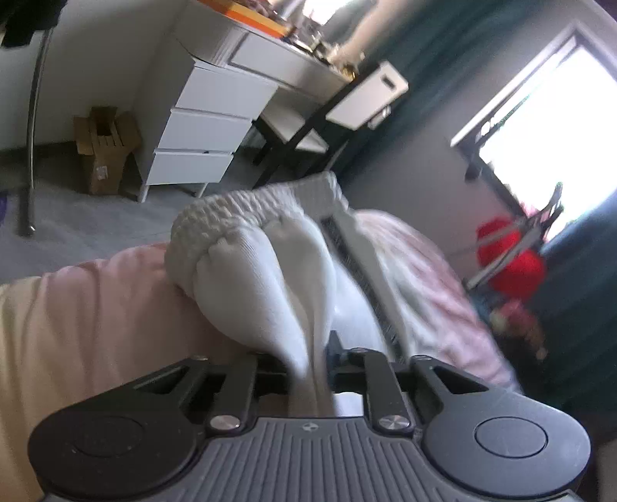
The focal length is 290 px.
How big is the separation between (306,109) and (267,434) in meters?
1.748

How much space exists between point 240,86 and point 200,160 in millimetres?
357

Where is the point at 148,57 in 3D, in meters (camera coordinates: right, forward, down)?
(-0.664, 0.855, -0.812)

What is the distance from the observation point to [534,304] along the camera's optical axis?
1.315 m

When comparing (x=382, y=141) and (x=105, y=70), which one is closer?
(x=105, y=70)

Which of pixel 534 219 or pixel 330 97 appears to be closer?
pixel 534 219

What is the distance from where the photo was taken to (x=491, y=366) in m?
0.518

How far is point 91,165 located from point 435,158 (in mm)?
1964

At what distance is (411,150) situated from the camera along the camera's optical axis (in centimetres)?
187.6

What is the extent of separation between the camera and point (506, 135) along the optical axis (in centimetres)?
152.6

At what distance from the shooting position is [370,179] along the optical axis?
6.798ft

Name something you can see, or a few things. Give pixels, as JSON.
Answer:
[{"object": "pink-and-cream bedsheet", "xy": [84, 309]}]

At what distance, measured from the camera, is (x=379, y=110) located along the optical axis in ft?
4.339

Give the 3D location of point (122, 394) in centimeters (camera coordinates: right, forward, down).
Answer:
(-5.2, 6.0, 3.9)

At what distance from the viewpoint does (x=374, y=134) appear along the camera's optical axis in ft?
5.961

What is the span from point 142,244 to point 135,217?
0.467ft

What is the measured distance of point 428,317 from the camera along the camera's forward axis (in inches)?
18.27

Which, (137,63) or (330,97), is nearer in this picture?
(137,63)
